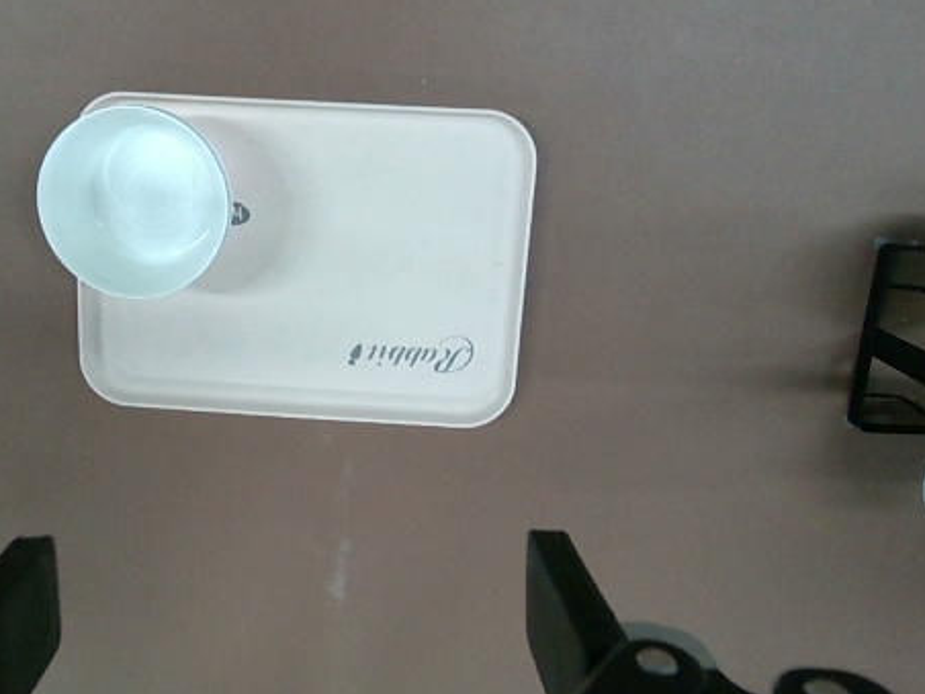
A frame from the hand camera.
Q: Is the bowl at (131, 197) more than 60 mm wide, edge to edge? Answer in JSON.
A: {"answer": true}
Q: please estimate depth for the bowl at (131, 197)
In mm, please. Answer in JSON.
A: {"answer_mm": 529}
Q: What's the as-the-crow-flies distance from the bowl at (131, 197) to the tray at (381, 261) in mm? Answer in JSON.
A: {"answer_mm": 173}
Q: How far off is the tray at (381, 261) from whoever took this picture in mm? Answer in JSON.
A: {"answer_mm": 545}
